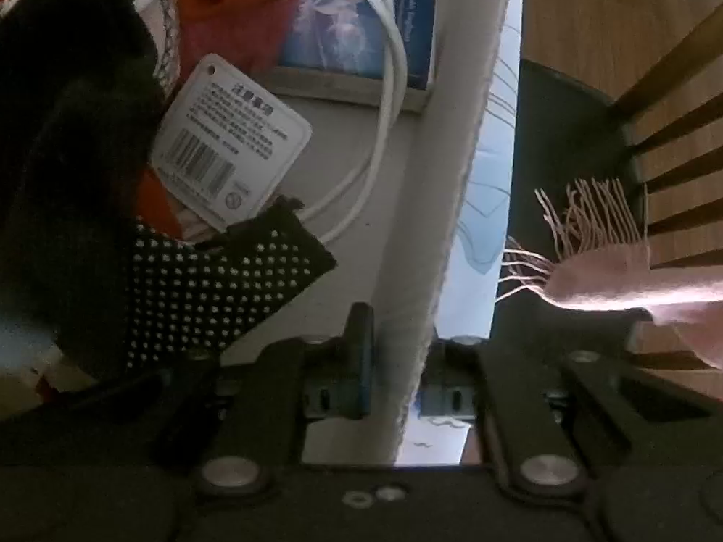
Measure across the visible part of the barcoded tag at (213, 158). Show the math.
Physical size ~ 4.1 cm
Opposite edges: (182, 202), (264, 88)
Apparent size = sqrt((264 - 182)**2 + (202 - 88)**2) = 140 px
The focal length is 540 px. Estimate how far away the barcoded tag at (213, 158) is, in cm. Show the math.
Depth = focal length * physical size / apparent size = 540 * 4.1 / 140 = 15.8 cm
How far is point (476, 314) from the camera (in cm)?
21.9
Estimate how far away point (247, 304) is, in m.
0.14
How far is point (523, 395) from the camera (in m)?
0.07
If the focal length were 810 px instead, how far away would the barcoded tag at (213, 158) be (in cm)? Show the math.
Depth = focal length * physical size / apparent size = 810 * 4.1 / 140 = 23.7 cm
